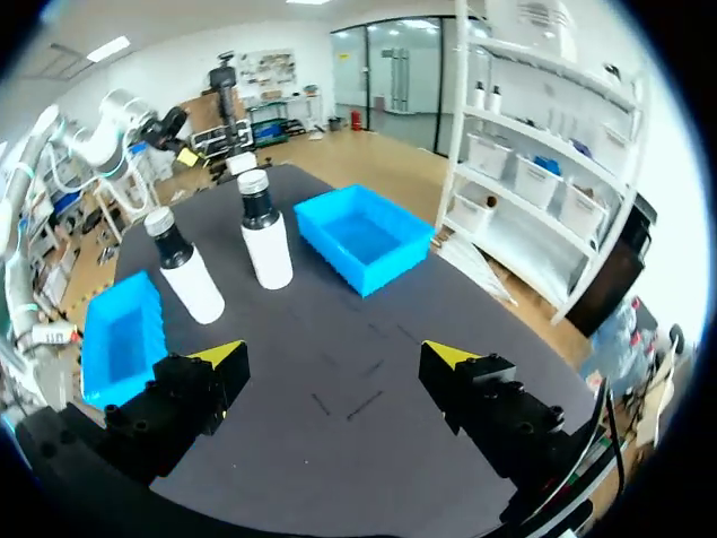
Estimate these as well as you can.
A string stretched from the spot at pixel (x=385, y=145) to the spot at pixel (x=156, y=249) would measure 3.75 meters.
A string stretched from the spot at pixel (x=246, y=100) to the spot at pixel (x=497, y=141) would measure 4.28 meters.
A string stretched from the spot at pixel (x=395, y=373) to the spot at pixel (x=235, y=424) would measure 0.23 meters.
